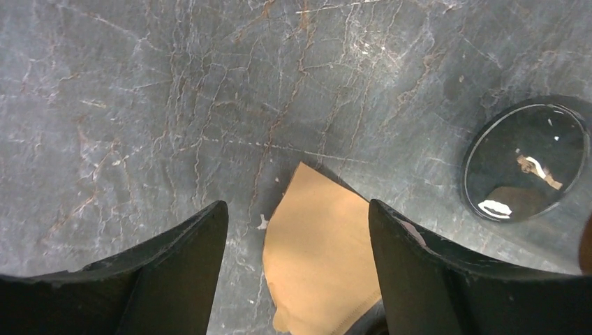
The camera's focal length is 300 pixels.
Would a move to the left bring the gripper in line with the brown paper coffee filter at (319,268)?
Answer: no
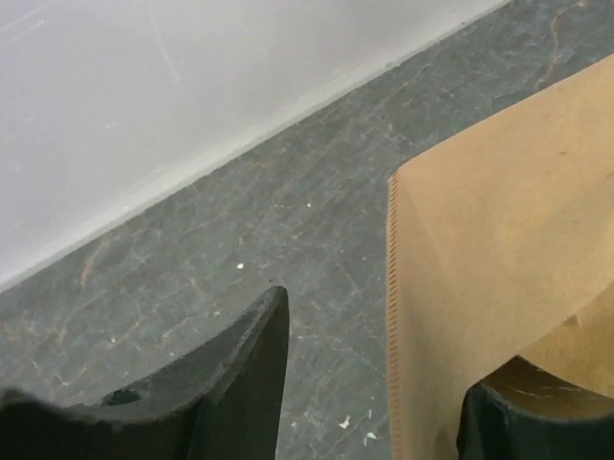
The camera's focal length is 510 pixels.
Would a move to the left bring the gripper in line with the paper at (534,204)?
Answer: no
